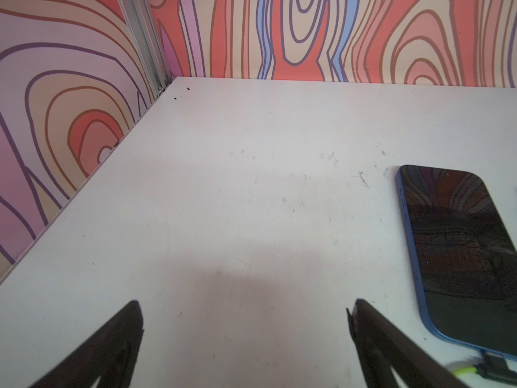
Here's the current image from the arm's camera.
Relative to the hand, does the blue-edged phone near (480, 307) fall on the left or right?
right
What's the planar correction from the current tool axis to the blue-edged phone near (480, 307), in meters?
0.158 meters right; 0.043 meters down
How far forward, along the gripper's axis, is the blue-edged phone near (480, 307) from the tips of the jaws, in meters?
~0.034 meters
